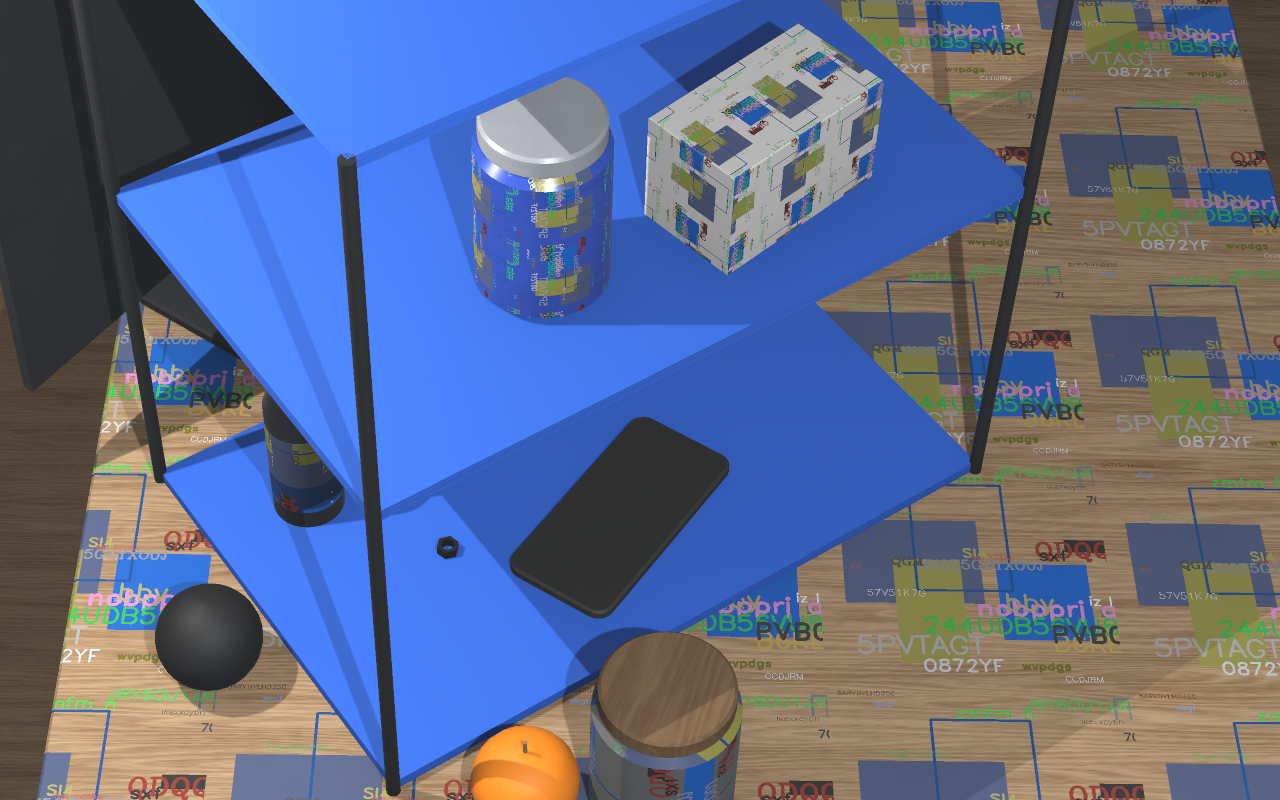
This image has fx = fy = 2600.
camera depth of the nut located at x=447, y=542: 1.70 meters
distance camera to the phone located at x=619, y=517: 1.72 meters
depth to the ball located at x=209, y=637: 1.59 meters
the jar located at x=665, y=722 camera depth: 1.49 meters
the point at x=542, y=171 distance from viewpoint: 1.40 meters
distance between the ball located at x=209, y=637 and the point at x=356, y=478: 0.24 meters
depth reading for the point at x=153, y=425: 1.70 meters
